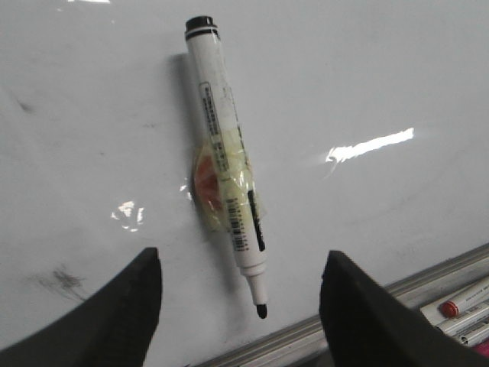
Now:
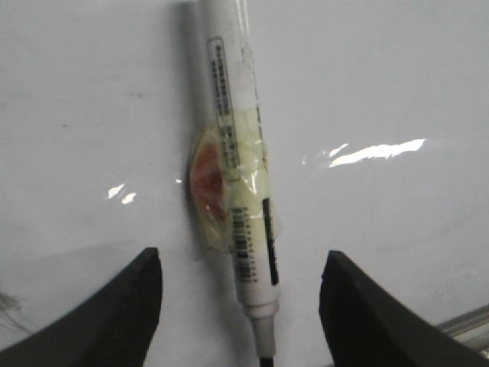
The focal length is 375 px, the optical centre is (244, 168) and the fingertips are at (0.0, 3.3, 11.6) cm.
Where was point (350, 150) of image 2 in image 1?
[316, 150]
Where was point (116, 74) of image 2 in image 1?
[135, 112]
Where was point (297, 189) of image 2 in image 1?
[278, 183]
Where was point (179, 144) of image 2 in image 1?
[184, 158]
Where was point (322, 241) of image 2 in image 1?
[300, 220]
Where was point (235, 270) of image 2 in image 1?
[233, 243]
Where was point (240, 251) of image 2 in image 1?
[234, 229]
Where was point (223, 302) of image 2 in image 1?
[227, 270]
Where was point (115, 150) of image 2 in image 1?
[139, 167]
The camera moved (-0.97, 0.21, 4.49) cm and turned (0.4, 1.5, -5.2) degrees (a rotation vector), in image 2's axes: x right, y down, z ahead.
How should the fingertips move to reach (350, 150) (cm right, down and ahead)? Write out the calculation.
Same point in image 1: (316, 150)
Lens distortion: small
Corrected for the turn = (316, 150) rotated by (-0.4, -1.5, 5.2) degrees = (307, 159)
Parallax in x = 307 - 350 = -43 px
Pixels from centre = 307 - 244 = 63 px
Depth = (focal length * move right - pixels from centre * move ahead) / parallax = (375 * (-0.97) - 63 * 4.49) / (-43) = (-363.75 - 282.87) / (-43) = -646.62 / (-43) = 15.0 cm
Right of the camera = (x - centre x) * depth / focal length = (350 - 244) * 15.0 / 375 = 4.2 cm
Down from the camera = (y - centre y) * depth / focal length = (150 - 168) * 15.0 / 375 = -0.7 cm
Offset = (right, down, depth) - fingertips = (4.2, -0.7, 15.0) - (0.0, 3.3, 11.6) = (4.2, -4.0, 3.4) cm
Would the fingertips close on that exact spot? no
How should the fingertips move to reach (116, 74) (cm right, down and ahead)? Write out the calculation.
Same point in image 1: (135, 112)
Lens distortion: small
Corrected for the turn = (135, 112) rotated by (-0.4, -1.5, 5.2) degrees = (130, 104)
Parallax in y = 104 - 74 = 30 px
Pixels from centre = 104 - 168 = -64 px
Depth = (focal length * move down - pixels from centre * move ahead) / parallax = (375 * 0.21 - (-64) * 4.49) / 30 = (78.75 - (-287.36)) / 30 = 366.11 / 30 = 12.2 cm
Right of the camera = (x - centre x) * depth / focal length = (116 - 244) * 12.2 / 375 = -4.2 cm
Down from the camera = (y - centre y) * depth / focal length = (74 - 168) * 12.2 / 375 = -3.1 cm
Offset = (right, down, depth) - fingertips = (-4.2, -3.1, 12.2) - (0.0, 3.3, 11.6) = (-4.2, -6.4, 0.6) cm
Would the fingertips close on that exact spot? no
